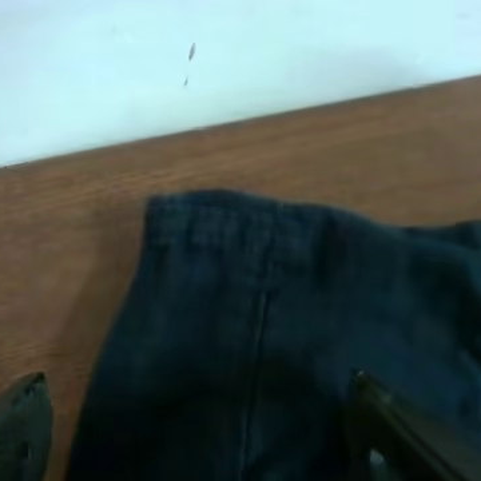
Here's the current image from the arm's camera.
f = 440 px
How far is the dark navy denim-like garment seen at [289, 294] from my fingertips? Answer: About 4.4 centimeters.
